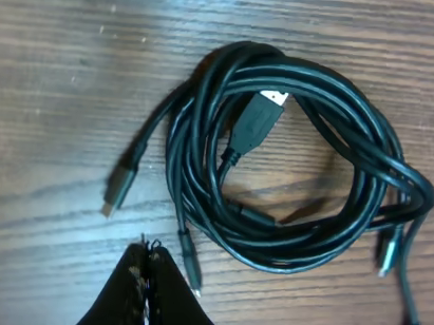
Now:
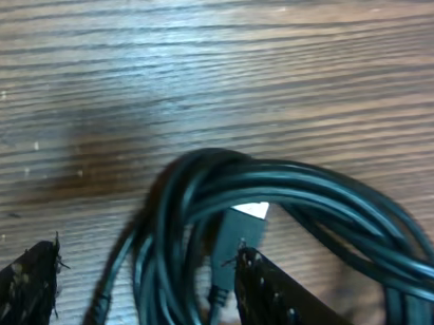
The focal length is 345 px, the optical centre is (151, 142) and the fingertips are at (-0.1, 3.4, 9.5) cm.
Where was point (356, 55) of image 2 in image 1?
out of view
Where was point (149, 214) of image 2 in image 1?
[193, 84]
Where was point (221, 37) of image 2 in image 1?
out of view
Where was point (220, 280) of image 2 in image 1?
[235, 144]
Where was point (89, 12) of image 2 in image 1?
out of view
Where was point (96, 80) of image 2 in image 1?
out of view
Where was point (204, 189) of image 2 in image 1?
[242, 70]
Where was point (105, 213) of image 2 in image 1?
[156, 78]
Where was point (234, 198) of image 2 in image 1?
[264, 84]
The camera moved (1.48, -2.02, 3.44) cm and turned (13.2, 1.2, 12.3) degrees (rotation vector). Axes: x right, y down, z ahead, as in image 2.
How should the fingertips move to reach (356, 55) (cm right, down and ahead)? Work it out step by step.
In image 1: out of view, so can't triangulate
Depth: about 14.3 cm
Right of the camera = (x - centre x) * depth / focal length = (356 - 151) * 14.3 / 345 = 8.5 cm
Down from the camera = (y - centre y) * depth / focal length = (55 - 142) * 14.3 / 345 = -3.6 cm
Offset = (right, down, depth) - fingertips = (8.5, -3.6, 14.3) - (-0.1, 3.4, 9.5) = (8.6, -7.0, 4.8) cm
Between the fingers? no
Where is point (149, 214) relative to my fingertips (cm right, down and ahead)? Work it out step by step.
In image 1: (193, 84)
Lens distortion: small
Corrected for the turn = (193, 84) rotated by (-13.2, -1.2, -12.3) degrees = (181, 157)
Disparity in y = 157 - 214 = -57 px
Pixels from centre = 157 - 142 = 15 px
Depth = (focal length * move down - pixels from centre * move ahead) / disparity = (345 * (-2.02) - 15 * 3.44) / (-57) = (-696.9 - 51.6) / (-57) = -748.5 / (-57) = 13.1 cm
Right of the camera = (x - centre x) * depth / focal length = (149 - 151) * 13.1 / 345 = -0.1 cm
Down from the camera = (y - centre y) * depth / focal length = (214 - 142) * 13.1 / 345 = 2.7 cm
Offset = (right, down, depth) - fingertips = (-0.1, 2.7, 13.1) - (-0.1, 3.4, 9.5) = (0.0, -0.7, 3.6) cm
Between the fingers? no
